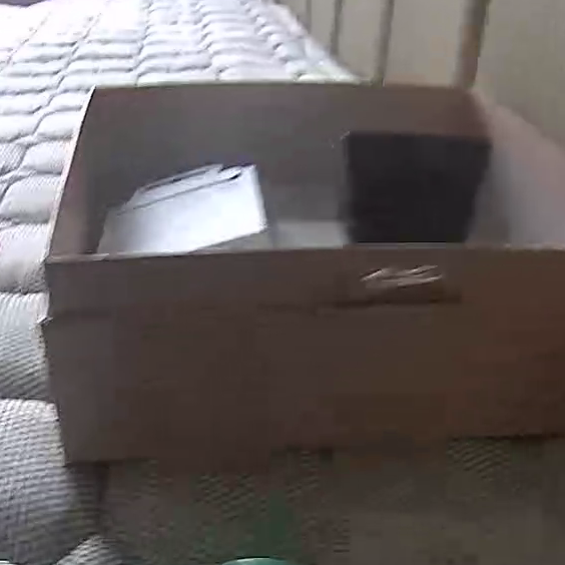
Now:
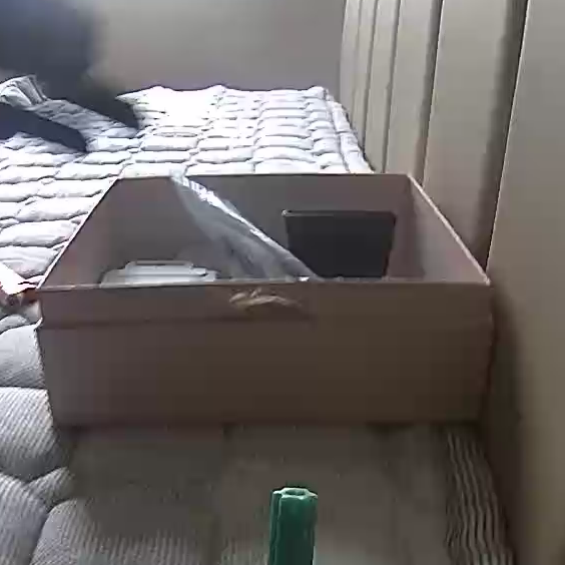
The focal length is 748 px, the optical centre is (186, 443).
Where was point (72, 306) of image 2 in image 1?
[101, 286]
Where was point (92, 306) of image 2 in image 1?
[133, 285]
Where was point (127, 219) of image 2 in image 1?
[109, 141]
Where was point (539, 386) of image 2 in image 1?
out of view
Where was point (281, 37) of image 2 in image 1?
out of view
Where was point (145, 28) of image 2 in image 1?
out of view
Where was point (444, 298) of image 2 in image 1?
out of view
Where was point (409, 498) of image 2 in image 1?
out of view
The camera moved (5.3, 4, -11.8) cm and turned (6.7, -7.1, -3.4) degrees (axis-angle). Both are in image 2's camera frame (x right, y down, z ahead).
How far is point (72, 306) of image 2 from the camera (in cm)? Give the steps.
Match in image 1: (101, 286)
Lens distortion: small
With the camera's turn undone = (101, 286) rotated by (-6.7, 7.1, 3.4) degrees = (201, 374)
Parallax in x = 201 - 72 = 129 px
Pixels from centre = 201 - 186 = 15 px
Depth = (focal length · move right - pixels from centre · move ahead) / parallax = (748 · 5.3 - 15 · (-11.8)) / 129 = (3964.4 - (-177)) / 129 = 4141.4 / 129 = 32.1 cm
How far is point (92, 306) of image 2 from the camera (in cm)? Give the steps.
Match in image 1: (133, 285)
Lens distortion: small
With the camera's turn undone = (133, 285) rotated by (-6.7, 7.1, 3.4) degrees = (233, 375)
Parallax in x = 233 - 92 = 141 px
Pixels from centre = 233 - 186 = 47 px
Depth = (focal length · move right - pixels from centre · move ahead) / parallax = (748 · 5.3 - 47 · (-11.8)) / 141 = (3964.4 - (-554.6)) / 141 = 4519 / 141 = 32.0 cm
